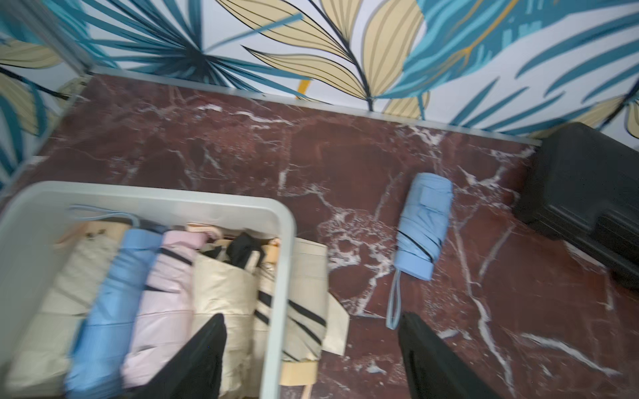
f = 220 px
1. If the camera pans left, does the light blue umbrella at (423, 224) leave the frame earlier or later than whatever is at the centre right now?
earlier
2. If the light blue umbrella at (423, 224) were pushed directly toward the centre of the photo, which way would it move in the image, left or right?
left
